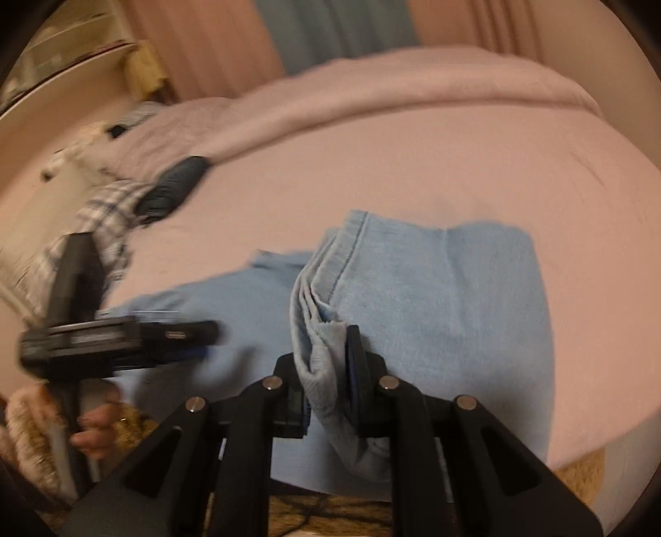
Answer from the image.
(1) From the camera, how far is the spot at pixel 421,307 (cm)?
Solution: 15.8
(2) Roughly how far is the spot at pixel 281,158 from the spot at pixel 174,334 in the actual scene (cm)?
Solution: 47.5
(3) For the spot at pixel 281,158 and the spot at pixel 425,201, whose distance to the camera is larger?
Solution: spot at pixel 281,158
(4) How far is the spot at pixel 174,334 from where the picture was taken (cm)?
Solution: 11.8
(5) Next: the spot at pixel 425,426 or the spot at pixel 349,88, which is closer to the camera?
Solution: spot at pixel 425,426
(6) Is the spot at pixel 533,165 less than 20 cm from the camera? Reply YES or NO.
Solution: NO
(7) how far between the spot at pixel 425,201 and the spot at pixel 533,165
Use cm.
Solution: 18.1
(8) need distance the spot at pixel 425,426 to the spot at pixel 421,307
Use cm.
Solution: 10.8
